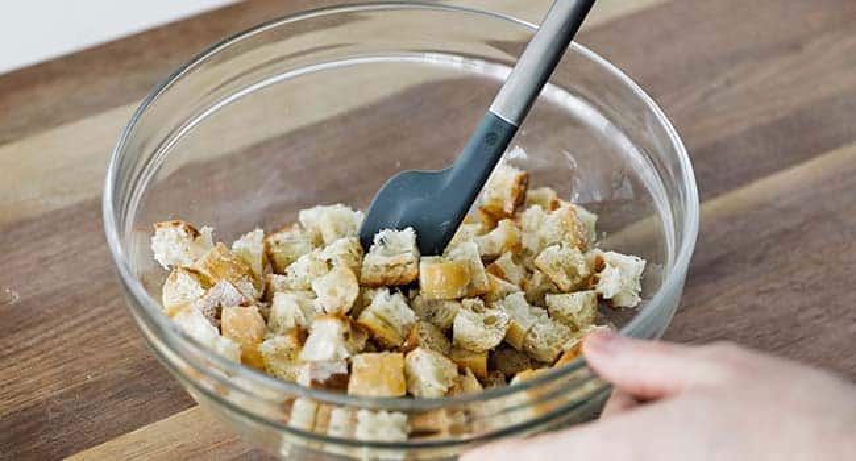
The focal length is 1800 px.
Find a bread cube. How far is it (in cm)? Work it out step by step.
Position in the image: (333, 339)
Endpoints: (303, 347), (364, 331)
Size in pixels = √((364 - 303)² + (347 - 331)²) = 63 px
True size ≈ 2.4 cm
Distance = focal length × true size / size in pixels = 1800 × 2.4 / 63 = 68.6 cm
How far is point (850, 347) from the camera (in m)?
0.791
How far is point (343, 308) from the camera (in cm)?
71.9
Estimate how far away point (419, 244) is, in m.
0.751
